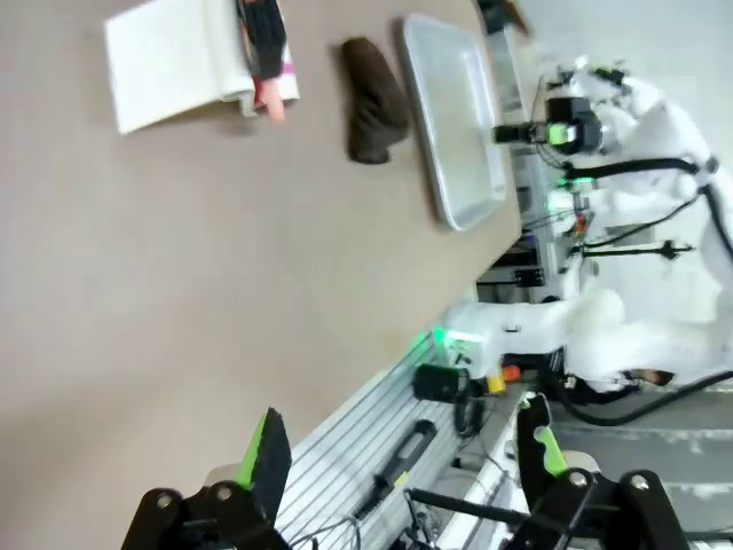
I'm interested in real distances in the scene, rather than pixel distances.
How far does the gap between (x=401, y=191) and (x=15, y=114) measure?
16.83 inches

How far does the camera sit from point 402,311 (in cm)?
53.6

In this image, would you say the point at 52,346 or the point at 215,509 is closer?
the point at 215,509

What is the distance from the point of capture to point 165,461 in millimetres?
283

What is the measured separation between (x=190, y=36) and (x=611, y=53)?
346.6 cm

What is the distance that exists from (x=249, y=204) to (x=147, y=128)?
0.11 meters

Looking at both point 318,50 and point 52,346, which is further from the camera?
point 318,50

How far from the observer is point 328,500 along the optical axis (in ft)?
2.00

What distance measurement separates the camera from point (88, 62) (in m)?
0.21

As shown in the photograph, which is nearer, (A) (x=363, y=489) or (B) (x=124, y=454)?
(B) (x=124, y=454)

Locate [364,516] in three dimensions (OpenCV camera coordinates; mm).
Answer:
(12, 409, 656)

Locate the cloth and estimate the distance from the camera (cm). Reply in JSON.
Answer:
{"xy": [372, 96], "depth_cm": 41.7}

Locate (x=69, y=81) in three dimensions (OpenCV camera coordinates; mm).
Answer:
(-193, -135, 207)

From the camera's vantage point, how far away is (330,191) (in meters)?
0.42

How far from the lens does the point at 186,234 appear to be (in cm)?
29.5

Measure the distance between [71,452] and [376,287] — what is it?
362 millimetres

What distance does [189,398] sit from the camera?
302mm

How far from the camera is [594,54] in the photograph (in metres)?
2.56
